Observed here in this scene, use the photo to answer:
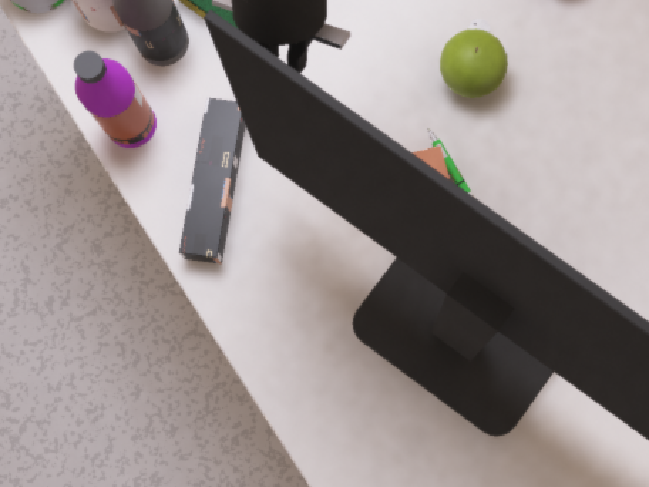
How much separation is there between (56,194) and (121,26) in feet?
2.743

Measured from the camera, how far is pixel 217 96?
1228mm

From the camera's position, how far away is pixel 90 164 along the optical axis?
2017 millimetres

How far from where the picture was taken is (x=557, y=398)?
113.3cm

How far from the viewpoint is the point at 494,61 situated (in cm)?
114.9

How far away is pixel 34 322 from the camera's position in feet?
6.421

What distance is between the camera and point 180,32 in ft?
3.919

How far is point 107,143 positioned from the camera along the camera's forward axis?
122.3 centimetres

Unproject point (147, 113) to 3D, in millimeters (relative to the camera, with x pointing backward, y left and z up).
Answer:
(-1176, 200, 148)

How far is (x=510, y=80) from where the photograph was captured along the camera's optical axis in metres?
1.214

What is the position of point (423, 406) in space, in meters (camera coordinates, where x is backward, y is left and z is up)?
(-1.139, -0.111, -0.183)
